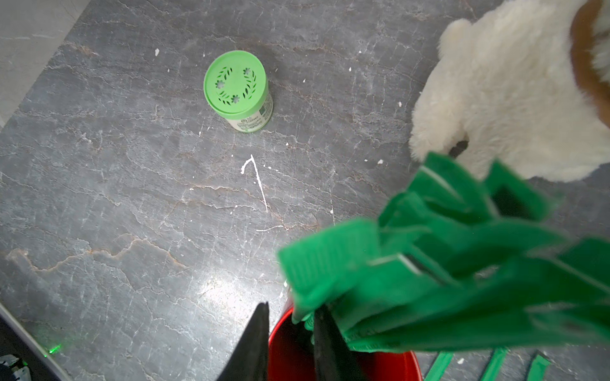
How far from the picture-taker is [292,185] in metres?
0.254

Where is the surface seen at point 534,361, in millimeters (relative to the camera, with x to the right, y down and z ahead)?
(234, 154, 208)

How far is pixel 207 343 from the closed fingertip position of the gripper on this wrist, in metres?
0.212

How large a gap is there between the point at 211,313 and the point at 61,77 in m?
0.383

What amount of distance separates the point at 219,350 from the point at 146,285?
0.115 meters

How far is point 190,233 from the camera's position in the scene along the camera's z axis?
0.262 metres

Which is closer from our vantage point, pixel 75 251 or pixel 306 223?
pixel 306 223

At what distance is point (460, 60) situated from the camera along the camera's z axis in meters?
0.181

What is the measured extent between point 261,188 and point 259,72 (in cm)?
11.7

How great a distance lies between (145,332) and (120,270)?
0.254 ft

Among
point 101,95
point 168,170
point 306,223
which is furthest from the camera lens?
point 101,95

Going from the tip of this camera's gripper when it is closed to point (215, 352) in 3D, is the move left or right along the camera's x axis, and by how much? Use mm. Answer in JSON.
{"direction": "left", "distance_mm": 90}

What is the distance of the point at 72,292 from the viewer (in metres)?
0.271

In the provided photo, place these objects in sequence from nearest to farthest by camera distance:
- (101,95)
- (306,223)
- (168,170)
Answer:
(306,223) < (168,170) < (101,95)

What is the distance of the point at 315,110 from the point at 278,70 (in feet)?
0.233

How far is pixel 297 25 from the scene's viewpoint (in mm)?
276

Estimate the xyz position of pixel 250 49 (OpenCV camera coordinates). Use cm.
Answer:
(-5.7, -17.3, 28.0)

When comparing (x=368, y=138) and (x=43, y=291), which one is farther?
(x=43, y=291)

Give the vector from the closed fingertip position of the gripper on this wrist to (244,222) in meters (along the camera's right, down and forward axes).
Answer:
(-0.060, -0.015, 0.160)

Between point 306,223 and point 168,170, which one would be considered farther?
point 168,170

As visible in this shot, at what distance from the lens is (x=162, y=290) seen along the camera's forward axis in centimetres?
25.8

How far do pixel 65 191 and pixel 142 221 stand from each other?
0.124 metres

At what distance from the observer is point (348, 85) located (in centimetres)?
26.0

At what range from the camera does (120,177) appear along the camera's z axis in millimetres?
281

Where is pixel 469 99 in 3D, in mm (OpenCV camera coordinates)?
(144, -70, 175)

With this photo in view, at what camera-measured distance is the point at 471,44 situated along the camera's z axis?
0.570ft

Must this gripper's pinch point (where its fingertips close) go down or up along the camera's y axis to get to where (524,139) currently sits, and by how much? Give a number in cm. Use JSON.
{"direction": "up", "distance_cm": 8.4}
